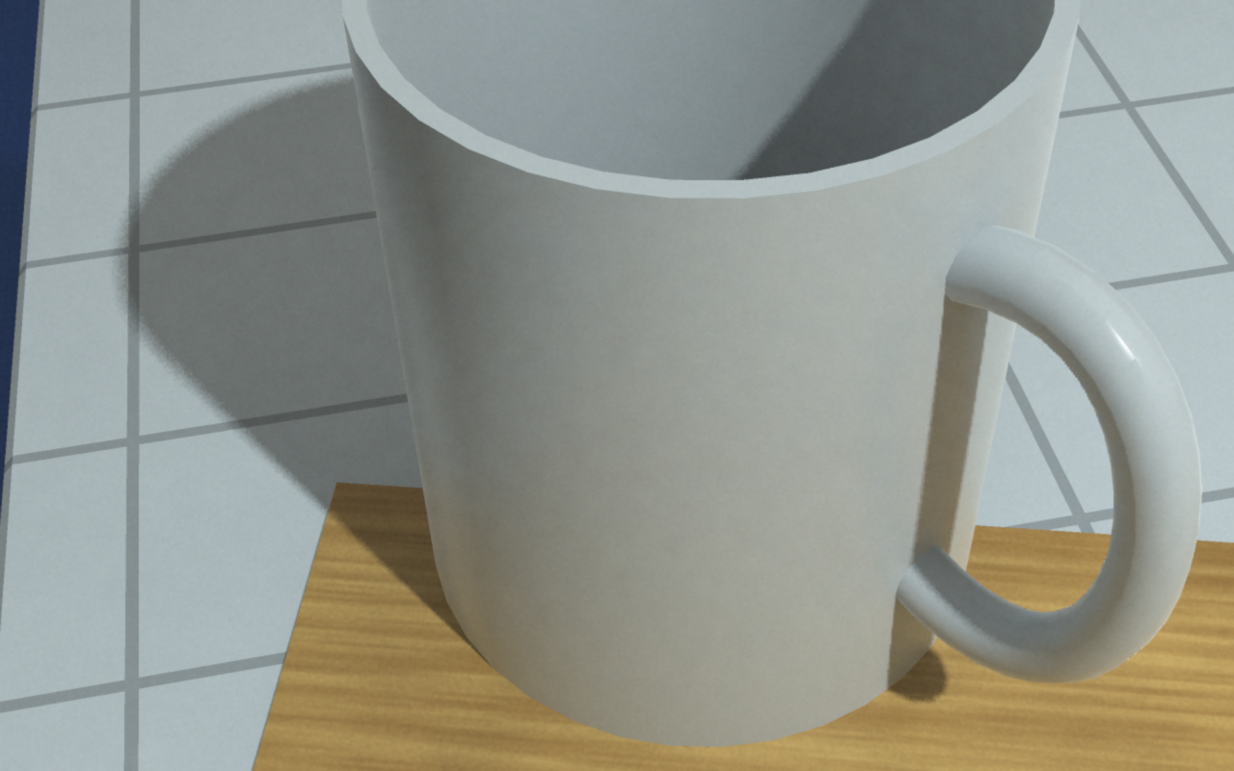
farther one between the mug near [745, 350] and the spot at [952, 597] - The spot at [952, 597].
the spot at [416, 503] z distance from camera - 11.6 inches.
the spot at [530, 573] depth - 9.4 inches.
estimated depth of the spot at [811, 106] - 10.8 inches.
